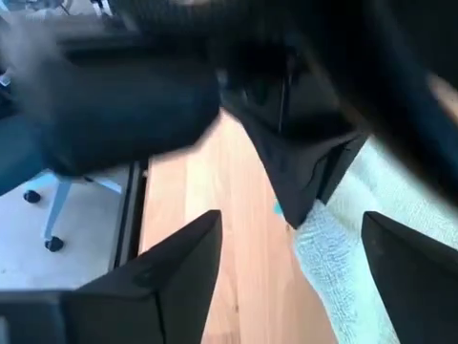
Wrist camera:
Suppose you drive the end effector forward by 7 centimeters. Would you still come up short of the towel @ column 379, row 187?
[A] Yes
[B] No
A
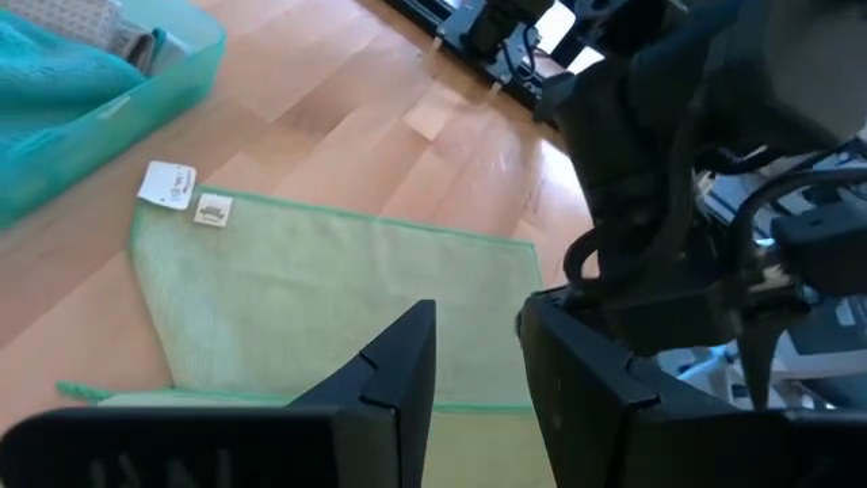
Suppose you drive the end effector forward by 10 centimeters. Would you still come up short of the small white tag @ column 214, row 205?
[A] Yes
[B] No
A
